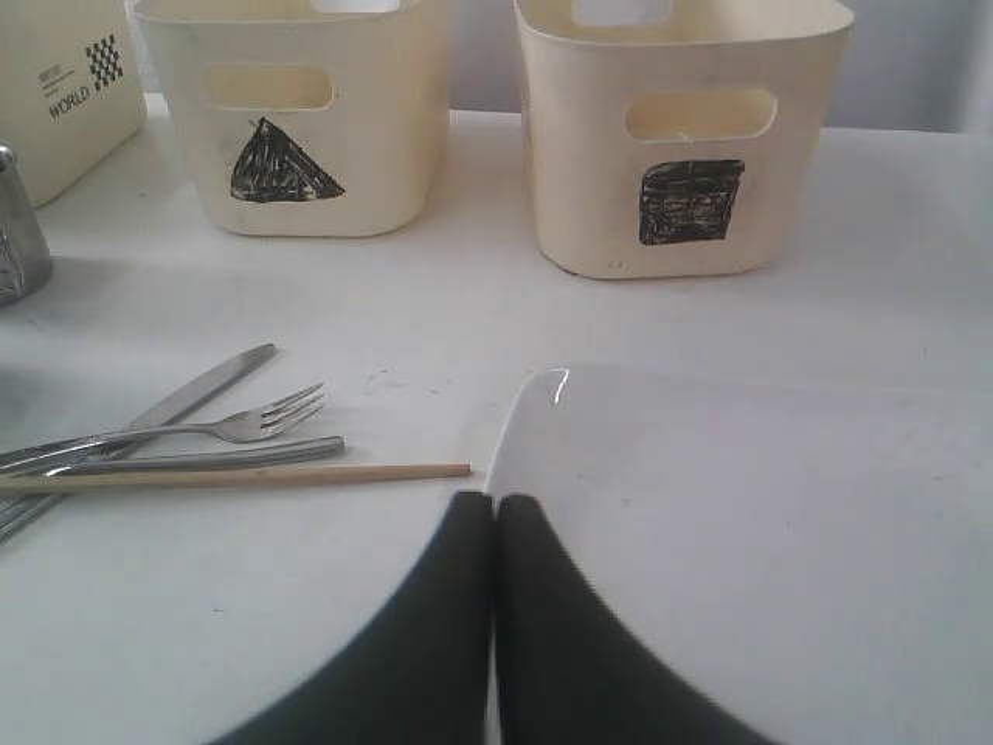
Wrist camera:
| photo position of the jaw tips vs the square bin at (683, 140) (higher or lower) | Lower |
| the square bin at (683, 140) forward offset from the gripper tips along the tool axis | 0.323 m |
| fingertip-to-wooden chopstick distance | 0.272 m |
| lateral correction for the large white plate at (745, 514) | Right |
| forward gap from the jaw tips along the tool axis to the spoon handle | 0.231 m |
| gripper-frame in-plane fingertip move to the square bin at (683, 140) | 0.106 m right and 0.031 m up |
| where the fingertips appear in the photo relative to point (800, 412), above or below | Below |
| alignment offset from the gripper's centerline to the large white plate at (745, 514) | 0.112 m right and 0.114 m down |
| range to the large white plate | 0.334 m |
